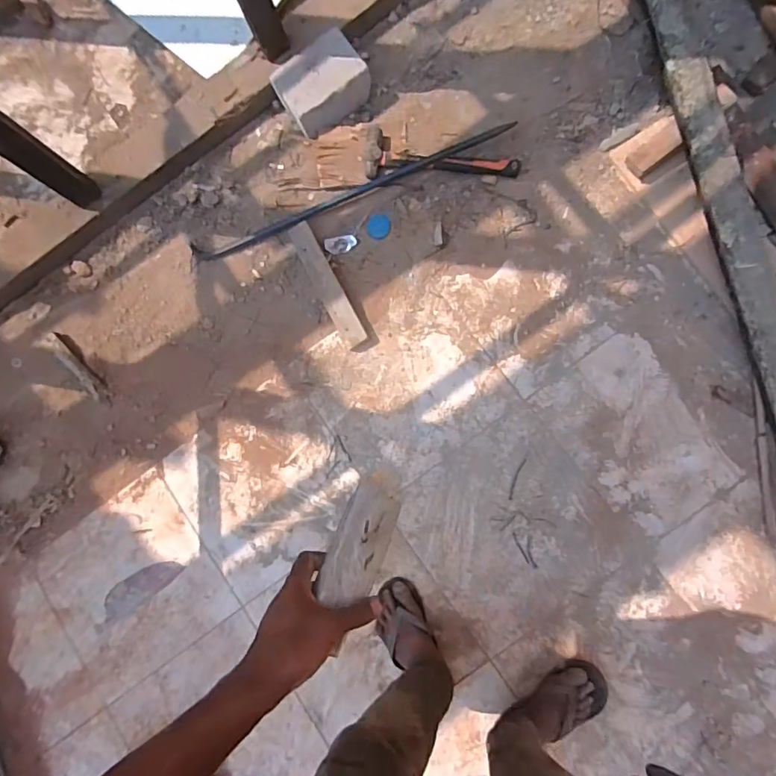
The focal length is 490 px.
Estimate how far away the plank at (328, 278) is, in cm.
116.0
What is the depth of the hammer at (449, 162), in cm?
114.1
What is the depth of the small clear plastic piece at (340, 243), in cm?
119.1
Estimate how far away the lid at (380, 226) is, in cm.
118.0
